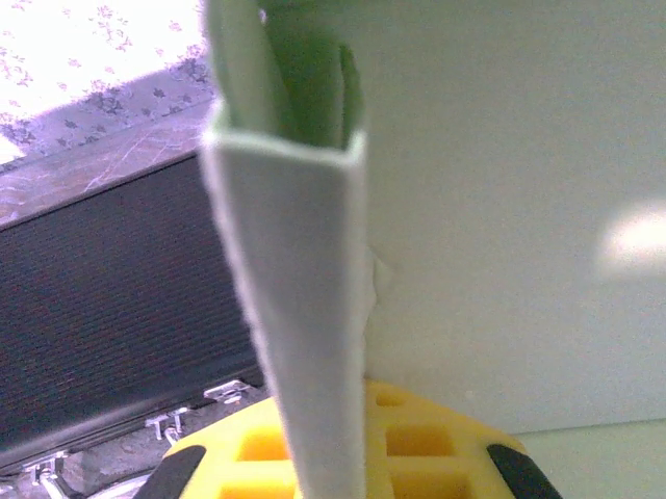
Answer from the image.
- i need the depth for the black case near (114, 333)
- 11.1 inches
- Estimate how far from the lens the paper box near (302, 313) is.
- 1.6 inches
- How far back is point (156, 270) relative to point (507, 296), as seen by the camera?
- 7.7 inches
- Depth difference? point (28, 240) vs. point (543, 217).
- 9.8 inches
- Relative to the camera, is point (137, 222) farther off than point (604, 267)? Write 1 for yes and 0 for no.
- 1
